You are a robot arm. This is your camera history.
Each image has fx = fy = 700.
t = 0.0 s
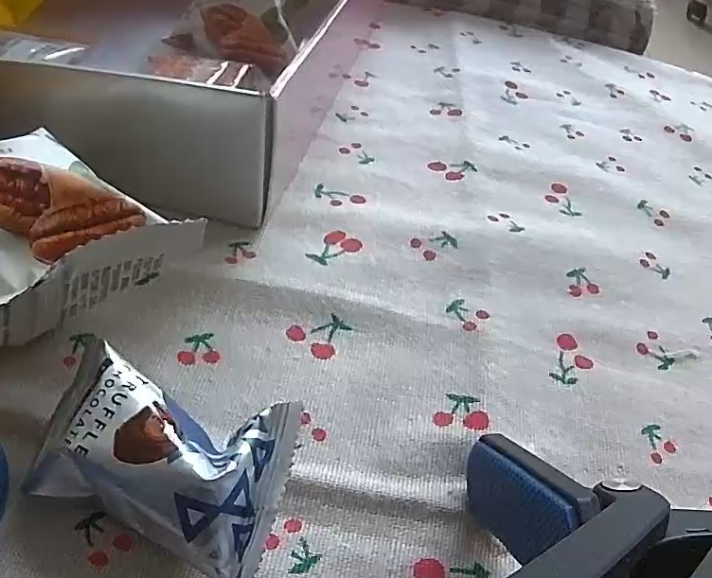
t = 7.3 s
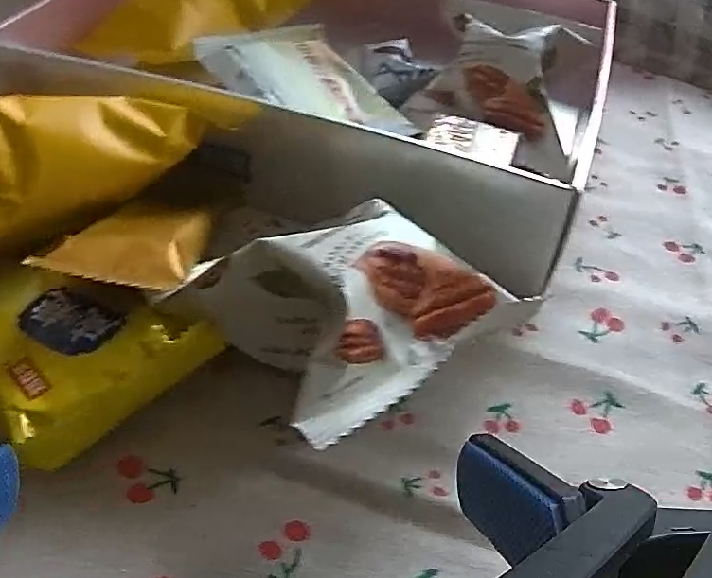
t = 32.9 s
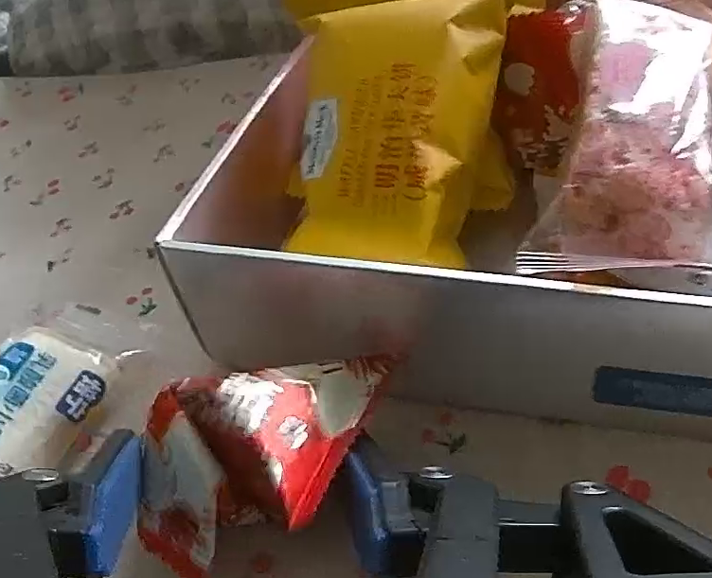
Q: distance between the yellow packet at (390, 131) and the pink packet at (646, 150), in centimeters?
6.4 cm
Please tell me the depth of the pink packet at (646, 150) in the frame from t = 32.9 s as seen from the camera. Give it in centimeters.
14.8 cm
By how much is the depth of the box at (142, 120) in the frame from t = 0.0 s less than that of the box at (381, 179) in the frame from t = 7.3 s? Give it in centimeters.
3.1 cm
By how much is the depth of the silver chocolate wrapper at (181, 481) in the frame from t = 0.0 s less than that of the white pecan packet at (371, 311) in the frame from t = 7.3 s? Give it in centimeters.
3.9 cm
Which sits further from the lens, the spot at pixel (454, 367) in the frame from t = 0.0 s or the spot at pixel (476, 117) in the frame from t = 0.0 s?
the spot at pixel (476, 117) in the frame from t = 0.0 s
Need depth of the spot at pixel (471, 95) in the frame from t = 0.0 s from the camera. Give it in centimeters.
30.0 cm
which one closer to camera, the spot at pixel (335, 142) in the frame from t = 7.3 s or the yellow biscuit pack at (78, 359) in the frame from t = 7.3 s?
the yellow biscuit pack at (78, 359) in the frame from t = 7.3 s
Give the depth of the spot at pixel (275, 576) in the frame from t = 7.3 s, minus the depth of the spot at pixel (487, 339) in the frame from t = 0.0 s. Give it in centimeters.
-3.4 cm
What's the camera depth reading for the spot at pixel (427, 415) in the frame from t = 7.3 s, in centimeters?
19.8 cm
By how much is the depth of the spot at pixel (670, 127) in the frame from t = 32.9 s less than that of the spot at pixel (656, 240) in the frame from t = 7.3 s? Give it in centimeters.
11.9 cm
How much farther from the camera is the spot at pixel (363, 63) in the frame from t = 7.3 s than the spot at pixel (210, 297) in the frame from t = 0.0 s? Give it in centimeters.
11.7 cm
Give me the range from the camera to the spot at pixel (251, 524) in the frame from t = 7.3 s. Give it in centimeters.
16.8 cm
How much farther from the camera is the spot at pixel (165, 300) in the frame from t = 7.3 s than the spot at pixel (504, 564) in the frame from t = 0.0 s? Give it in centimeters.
3.9 cm
